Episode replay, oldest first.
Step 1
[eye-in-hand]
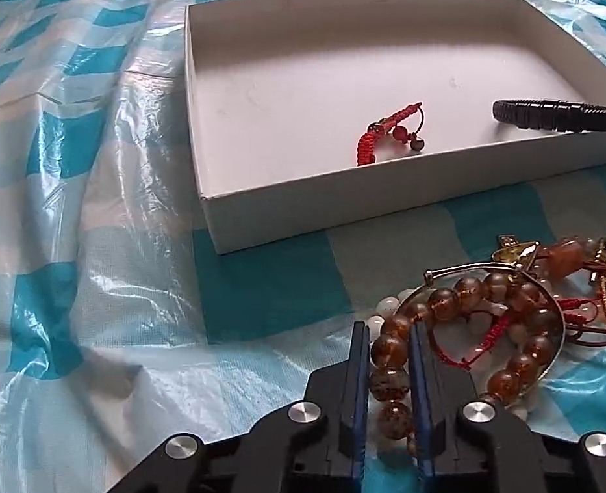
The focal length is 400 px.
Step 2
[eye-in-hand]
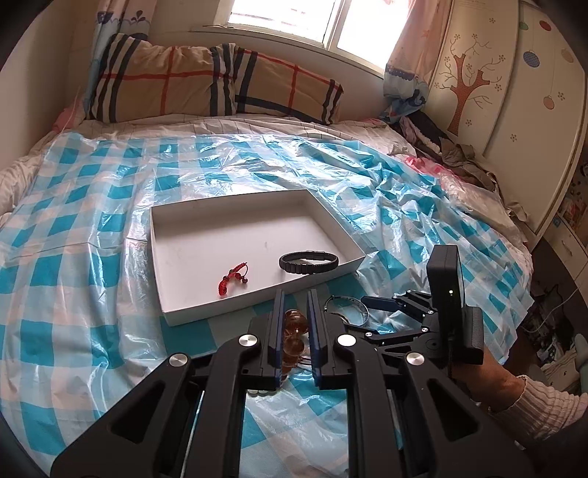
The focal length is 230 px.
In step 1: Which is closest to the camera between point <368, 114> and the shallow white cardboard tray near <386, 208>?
shallow white cardboard tray near <386, 208>
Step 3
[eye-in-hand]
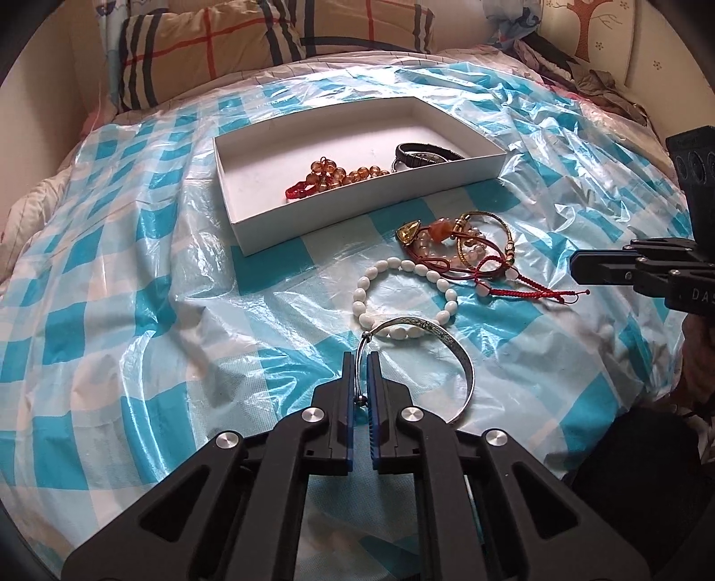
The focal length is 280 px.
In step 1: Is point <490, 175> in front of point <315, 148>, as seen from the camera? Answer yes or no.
Yes.
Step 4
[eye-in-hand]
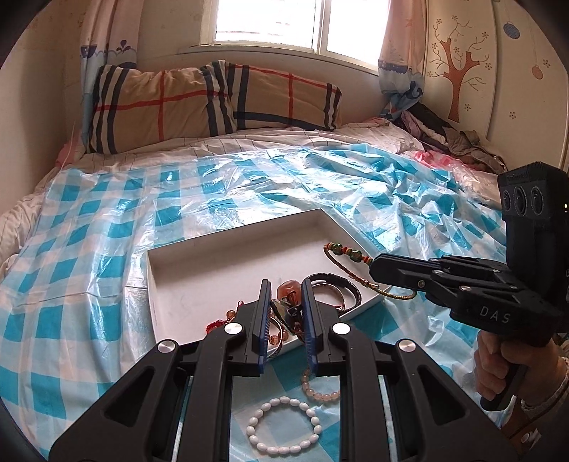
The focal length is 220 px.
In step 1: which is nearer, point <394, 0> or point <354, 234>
point <354, 234>
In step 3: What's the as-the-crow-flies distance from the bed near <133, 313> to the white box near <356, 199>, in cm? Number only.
20.6
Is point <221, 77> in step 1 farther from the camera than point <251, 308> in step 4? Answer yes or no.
Yes.
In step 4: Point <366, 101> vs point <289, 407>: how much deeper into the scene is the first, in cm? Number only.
95.4
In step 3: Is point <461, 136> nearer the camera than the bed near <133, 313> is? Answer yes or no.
No.
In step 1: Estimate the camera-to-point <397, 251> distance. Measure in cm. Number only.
16.3
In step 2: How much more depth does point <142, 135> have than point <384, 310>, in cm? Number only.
28.9
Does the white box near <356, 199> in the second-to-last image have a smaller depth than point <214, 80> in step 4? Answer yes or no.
Yes.
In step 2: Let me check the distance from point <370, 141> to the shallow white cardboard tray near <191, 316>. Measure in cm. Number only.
105.2
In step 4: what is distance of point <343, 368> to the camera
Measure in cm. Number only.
6.5
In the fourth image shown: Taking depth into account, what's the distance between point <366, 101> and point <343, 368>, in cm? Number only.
144.1
